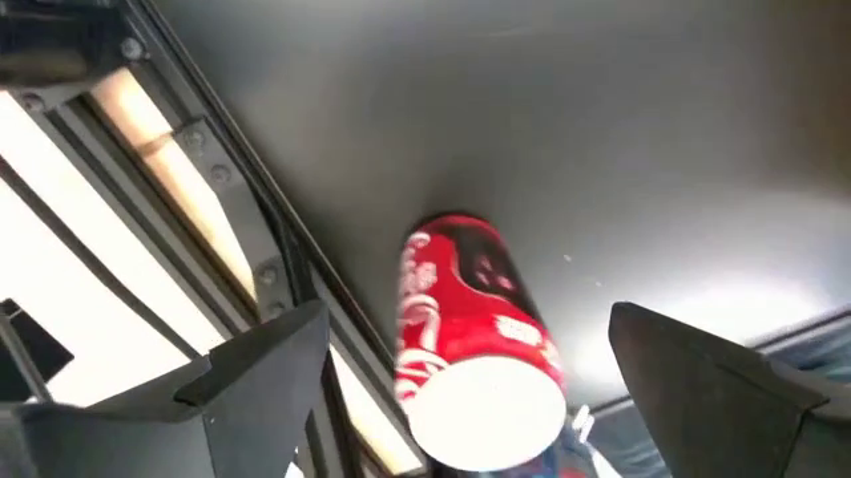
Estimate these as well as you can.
How far must I translate sideways so my jaws align with the red can seen at (472, 337)? A rough figure will do. 6 mm right.
Project the fingertip-to-red can seen at (472, 337) vector onto the approach axis: how long is it? A rough figure will do. 43 mm.
wrist view, fingers at the red can seen at (472, 337), up or down? Down.
